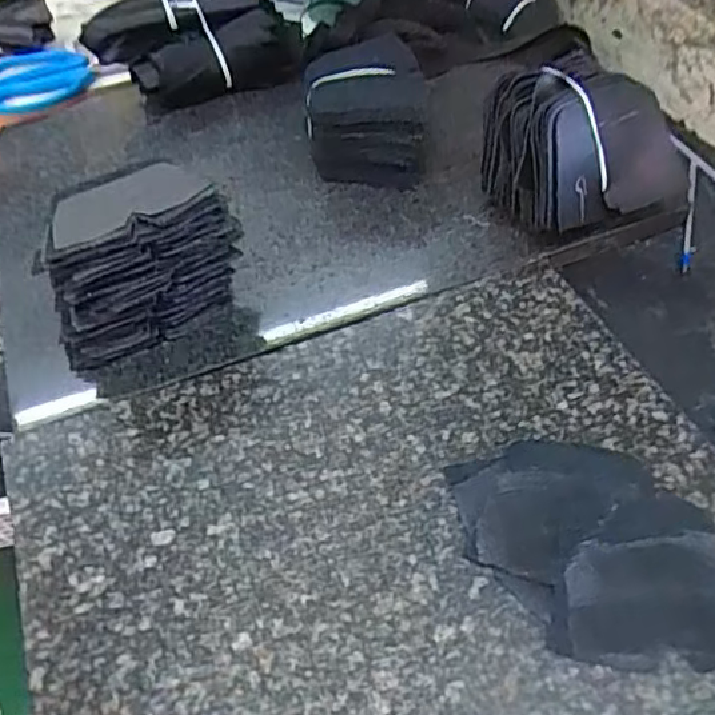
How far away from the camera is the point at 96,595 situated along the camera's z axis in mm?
352

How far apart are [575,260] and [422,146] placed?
0.135 m

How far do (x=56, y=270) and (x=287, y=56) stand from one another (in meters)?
0.349

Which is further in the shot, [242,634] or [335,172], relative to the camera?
[335,172]

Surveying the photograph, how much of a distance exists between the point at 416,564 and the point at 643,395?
16.4cm

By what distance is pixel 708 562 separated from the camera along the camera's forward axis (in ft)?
1.127

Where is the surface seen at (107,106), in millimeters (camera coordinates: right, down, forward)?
(-225, -226, 672)

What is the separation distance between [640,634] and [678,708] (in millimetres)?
31

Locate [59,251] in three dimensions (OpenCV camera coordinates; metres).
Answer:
(-0.156, -0.055, 0.390)

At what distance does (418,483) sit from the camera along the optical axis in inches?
15.07

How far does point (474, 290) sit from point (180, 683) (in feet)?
0.931

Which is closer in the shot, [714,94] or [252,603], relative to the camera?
[252,603]

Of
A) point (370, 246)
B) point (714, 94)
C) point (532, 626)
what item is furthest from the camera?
point (714, 94)

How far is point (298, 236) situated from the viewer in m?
0.522

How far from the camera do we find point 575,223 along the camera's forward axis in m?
0.498

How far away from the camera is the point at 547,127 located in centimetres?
47.5

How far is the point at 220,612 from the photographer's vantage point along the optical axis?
13.50 inches

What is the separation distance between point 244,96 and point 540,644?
1.685ft

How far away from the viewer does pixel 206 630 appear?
33.8cm

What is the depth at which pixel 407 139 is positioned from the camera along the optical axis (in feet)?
1.728

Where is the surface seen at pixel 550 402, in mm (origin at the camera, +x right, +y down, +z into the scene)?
(107, 25, 415)

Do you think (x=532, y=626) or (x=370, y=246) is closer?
(x=532, y=626)

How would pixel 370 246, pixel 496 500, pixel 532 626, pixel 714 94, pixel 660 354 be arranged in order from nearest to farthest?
pixel 532 626 < pixel 496 500 < pixel 660 354 < pixel 370 246 < pixel 714 94
